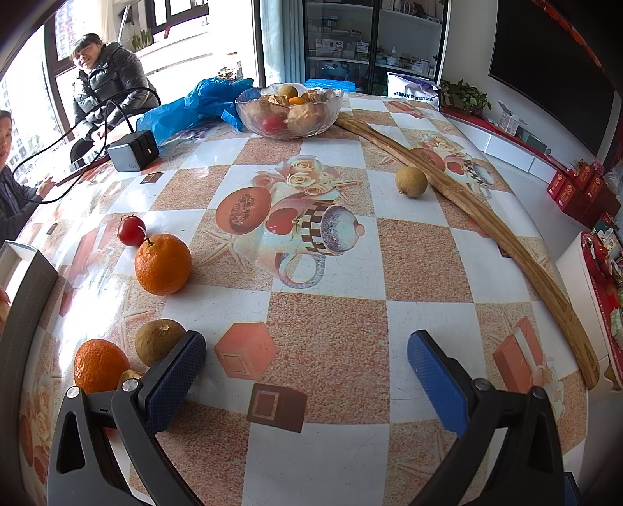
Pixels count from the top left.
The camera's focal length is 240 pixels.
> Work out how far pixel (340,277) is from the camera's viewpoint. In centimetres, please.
approx. 13.4 centimetres
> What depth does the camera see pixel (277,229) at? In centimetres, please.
approx. 15.6 centimetres
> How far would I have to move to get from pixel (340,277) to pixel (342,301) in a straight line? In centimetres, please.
approx. 1.5 centimetres
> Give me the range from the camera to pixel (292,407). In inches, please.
approx. 3.7 inches
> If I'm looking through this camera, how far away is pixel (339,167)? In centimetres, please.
approx. 20.1 centimetres
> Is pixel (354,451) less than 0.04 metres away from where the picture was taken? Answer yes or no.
no
